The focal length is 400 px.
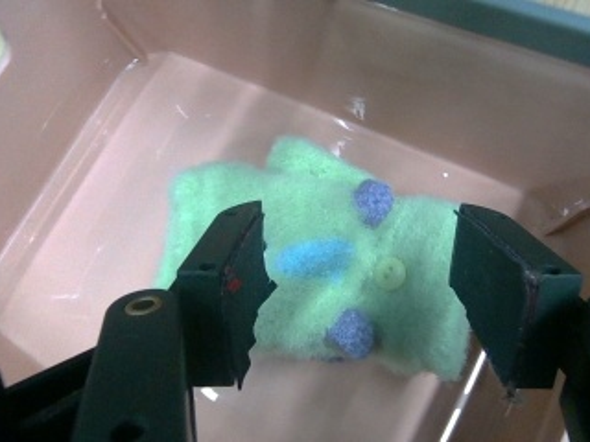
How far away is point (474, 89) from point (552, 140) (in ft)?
0.10

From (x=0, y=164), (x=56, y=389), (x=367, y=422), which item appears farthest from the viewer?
(x=0, y=164)

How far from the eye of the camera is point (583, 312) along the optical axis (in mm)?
64

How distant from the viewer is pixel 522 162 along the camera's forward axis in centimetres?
14.6

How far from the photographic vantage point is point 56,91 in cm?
21.0

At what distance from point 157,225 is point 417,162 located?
0.430 ft

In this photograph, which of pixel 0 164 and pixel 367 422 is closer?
pixel 367 422

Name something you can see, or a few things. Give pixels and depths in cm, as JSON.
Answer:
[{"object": "pink bin", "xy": [502, 102], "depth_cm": 12.5}, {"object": "green glove", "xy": [338, 267], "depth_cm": 13.2}]

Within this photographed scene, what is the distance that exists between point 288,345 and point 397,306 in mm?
39

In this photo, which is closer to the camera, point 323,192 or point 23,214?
point 323,192

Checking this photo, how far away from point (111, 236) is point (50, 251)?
1.40 inches

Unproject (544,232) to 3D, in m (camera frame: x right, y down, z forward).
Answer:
(0.103, 0.005, 0.157)

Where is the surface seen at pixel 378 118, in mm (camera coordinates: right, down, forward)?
(37, -45, 174)

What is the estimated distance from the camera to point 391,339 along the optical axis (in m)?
0.13

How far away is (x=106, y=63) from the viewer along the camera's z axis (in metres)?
0.23

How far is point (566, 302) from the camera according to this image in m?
0.07

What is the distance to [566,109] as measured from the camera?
11.1 cm

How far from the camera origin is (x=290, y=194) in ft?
0.45
